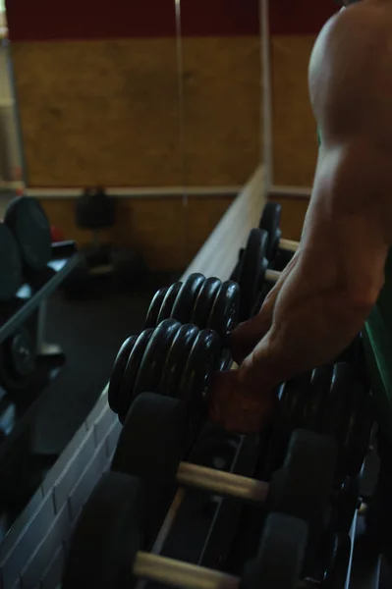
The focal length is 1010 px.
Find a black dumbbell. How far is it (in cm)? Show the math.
Location: (131, 562)
Edge pixels: (72, 537), (302, 562)
Size in pixels = sqrt((302 - 72)**2 + (562 - 537)**2) = 231 px
True size ~ 31.0 cm
Distance = focal length * true size / size in pixels = 1010 * 31.0 / 231 = 135.5 cm
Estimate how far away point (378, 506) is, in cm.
172.9
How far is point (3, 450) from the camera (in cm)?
200.4
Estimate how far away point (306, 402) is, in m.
1.523
